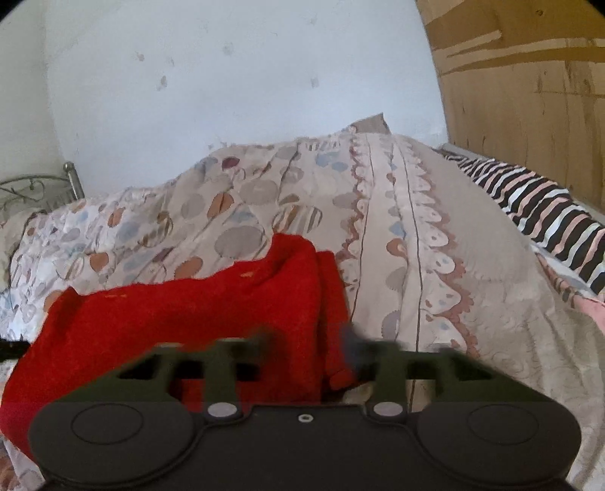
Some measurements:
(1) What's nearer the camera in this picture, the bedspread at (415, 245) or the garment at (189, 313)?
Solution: garment
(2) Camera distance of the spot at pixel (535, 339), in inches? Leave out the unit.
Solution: 5.5
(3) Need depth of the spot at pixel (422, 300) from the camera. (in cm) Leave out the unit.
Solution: 20.5
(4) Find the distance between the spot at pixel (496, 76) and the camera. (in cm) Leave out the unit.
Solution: 59.7
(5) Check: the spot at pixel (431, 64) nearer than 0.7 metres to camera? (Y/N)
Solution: N.
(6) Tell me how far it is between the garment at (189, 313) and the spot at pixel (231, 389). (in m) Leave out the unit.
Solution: 0.174
